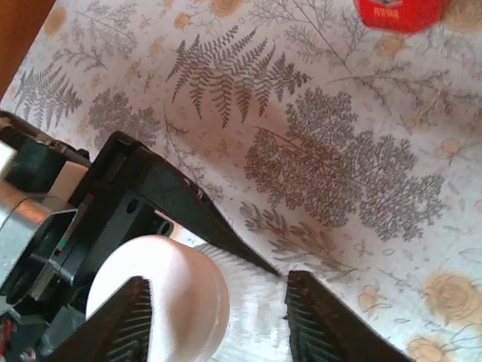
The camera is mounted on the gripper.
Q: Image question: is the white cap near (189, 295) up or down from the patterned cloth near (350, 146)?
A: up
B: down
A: B
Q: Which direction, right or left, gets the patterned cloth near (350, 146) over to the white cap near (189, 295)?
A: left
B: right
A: A
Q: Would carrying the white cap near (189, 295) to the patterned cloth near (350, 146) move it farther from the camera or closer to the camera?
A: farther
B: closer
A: A
